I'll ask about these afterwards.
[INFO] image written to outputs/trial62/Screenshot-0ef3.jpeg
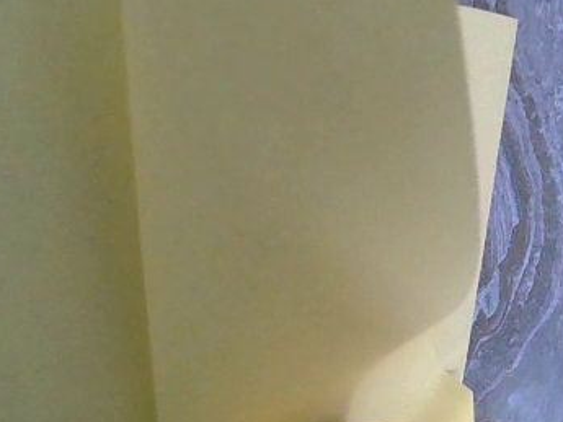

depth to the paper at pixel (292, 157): 6.9cm
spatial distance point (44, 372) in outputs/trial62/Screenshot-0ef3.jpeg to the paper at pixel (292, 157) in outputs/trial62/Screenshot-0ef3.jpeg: 3.2cm
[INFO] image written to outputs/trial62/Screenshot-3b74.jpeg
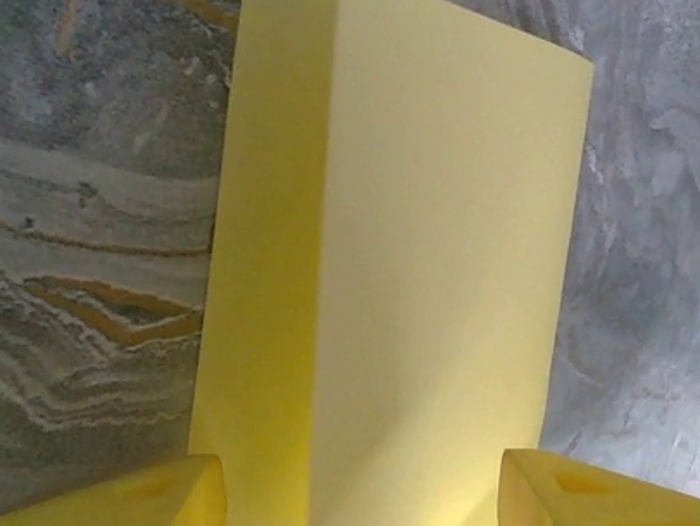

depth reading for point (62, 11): 6.6cm
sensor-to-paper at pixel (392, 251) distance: 10.5cm
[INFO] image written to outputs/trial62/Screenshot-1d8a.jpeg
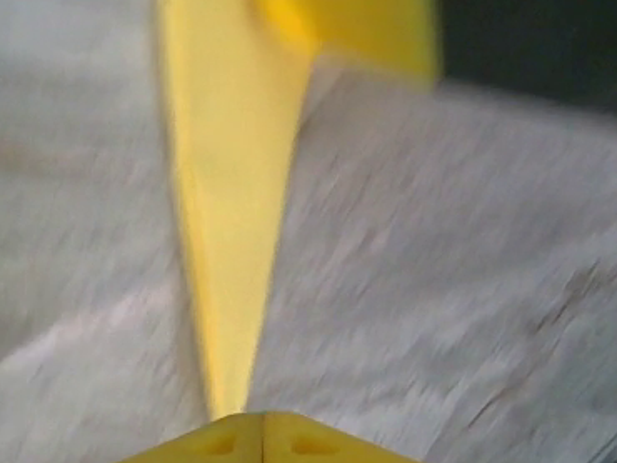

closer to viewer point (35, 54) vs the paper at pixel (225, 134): point (35, 54)
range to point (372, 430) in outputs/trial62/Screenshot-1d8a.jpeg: 17.9cm
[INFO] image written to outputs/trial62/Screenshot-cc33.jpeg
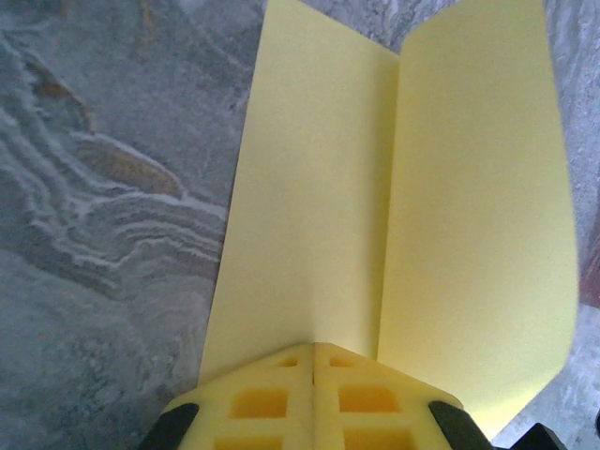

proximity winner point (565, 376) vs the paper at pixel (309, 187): the paper at pixel (309, 187)
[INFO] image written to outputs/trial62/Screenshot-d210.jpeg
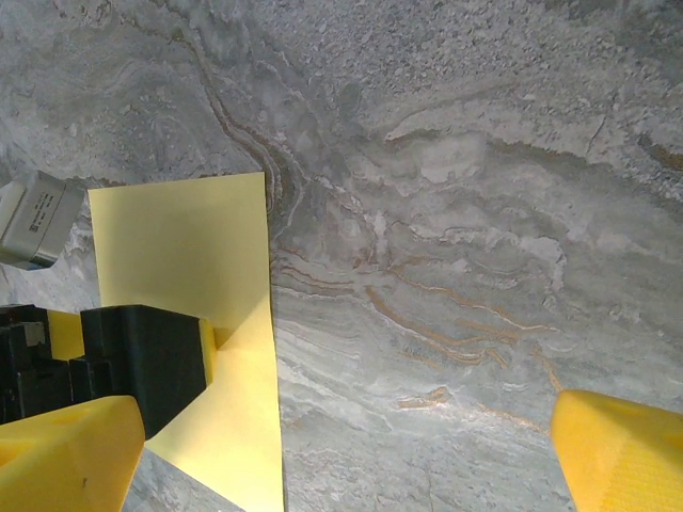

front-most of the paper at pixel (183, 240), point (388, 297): point (388, 297)
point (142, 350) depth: 17.9cm
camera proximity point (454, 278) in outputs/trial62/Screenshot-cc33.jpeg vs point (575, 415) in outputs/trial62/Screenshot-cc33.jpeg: point (454, 278) in outputs/trial62/Screenshot-cc33.jpeg
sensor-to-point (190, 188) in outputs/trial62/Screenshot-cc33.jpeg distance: 6.1cm
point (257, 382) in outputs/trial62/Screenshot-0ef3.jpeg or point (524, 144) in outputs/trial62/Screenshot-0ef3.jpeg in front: point (257, 382) in outputs/trial62/Screenshot-0ef3.jpeg
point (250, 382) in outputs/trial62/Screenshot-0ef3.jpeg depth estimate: 7.4cm
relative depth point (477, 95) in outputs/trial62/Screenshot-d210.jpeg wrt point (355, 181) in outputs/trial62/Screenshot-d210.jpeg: -3.3cm
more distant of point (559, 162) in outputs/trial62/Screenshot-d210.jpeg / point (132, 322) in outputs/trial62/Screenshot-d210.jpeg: point (132, 322) in outputs/trial62/Screenshot-d210.jpeg
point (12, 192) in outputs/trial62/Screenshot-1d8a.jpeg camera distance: 10.1cm
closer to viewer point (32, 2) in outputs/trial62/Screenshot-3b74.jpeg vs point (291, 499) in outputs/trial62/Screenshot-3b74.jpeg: point (32, 2) in outputs/trial62/Screenshot-3b74.jpeg
